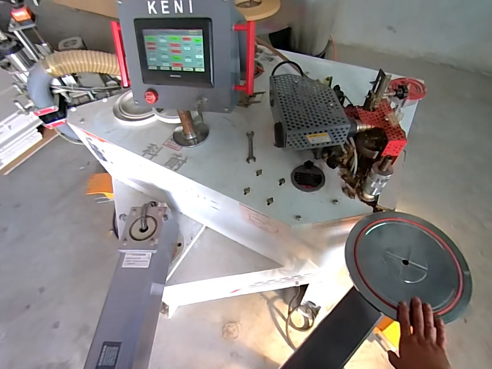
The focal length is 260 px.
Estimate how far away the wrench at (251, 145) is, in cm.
95.0
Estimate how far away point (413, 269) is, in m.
0.661
